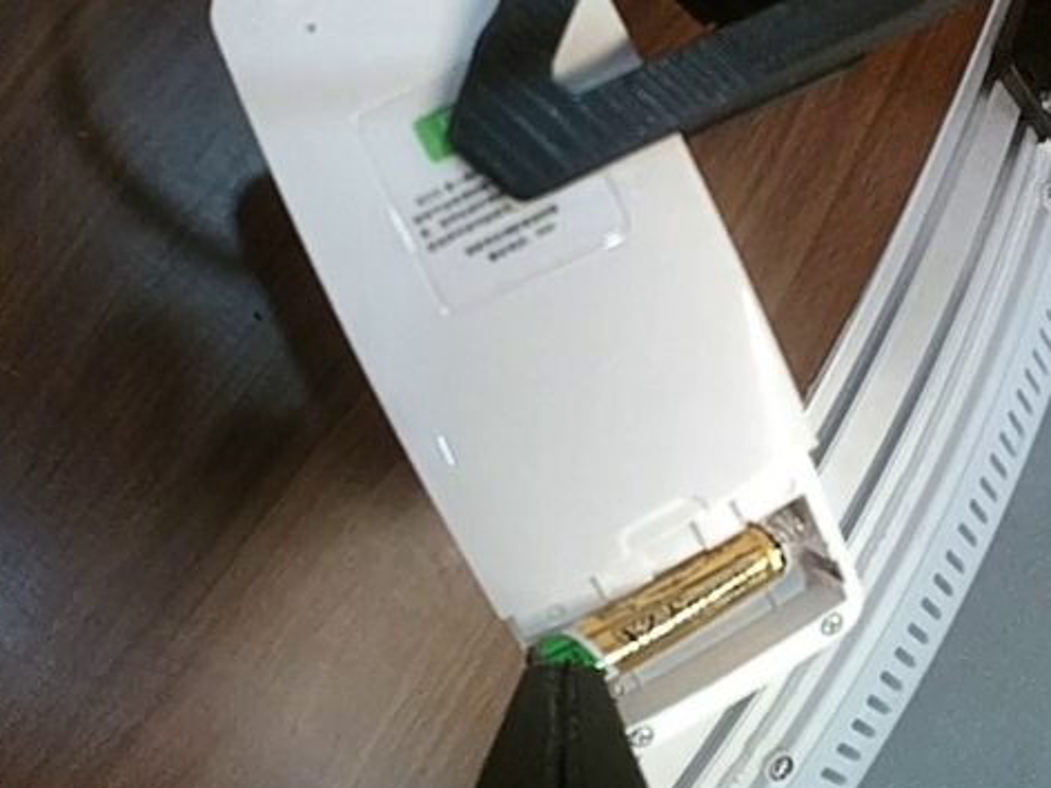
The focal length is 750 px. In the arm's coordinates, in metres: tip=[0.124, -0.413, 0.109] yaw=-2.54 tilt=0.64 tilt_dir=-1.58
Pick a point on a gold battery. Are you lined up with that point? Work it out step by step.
Gold battery: pixel (686, 597)
Going straight down, the gripper lands at: (409, 543)
Error right in the image ≈ 0.022 m
Error up in the image ≈ 0.011 m (measured parallel to the ground, though from here the point appears below the landing spot)
Image right, in the arm's axes = (cos(yaw), sin(yaw)) = (cos(-2.54), sin(-2.54)) = (-0.824, -0.566)
Image up, in the arm's axes = (-sin(yaw), cos(yaw)) = (0.566, -0.824)
Move = error right × image right + error up × image up = 0.022 × (-0.824, -0.566) + 0.011 × (0.566, -0.824) = (-0.012, -0.022) m
New position = tip + move = (0.124, -0.413) + (-0.012, -0.022) = (0.112, -0.435) m
Distance to move = √((-0.012)² + (-0.022)²) = 0.025 m
Lined up (within 0.02 m)? 0.025 ≥ 0.02, so no
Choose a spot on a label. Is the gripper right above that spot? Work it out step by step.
Label: pixel (479, 241)
Going straight down, the gripper lands at: (409, 543)
Error right in the image ≈ -0.010 m (measured parallel to the ground, though from here the point appears right of the landing spot)
Error up in the image ≈ 0.063 m
Image right, in the arm's axes = (cos(yaw), sin(yaw)) = (cos(-2.54), sin(-2.54)) = (-0.824, -0.566)
Image up, in the arm's axes = (-sin(yaw), cos(yaw)) = (0.566, -0.824)
Move = error right × image right + error up × image up = -0.010 × (-0.824, -0.566) + 0.063 × (0.566, -0.824) = (0.044, -0.046) m
New position = tip + move = (0.124, -0.413) + (0.044, -0.046) = (0.168, -0.459) m
Distance to move = √(0.044² + (-0.046)²) = 0.064 m
Lined up (within 0.02 m)? 0.064 ≥ 0.02, so no
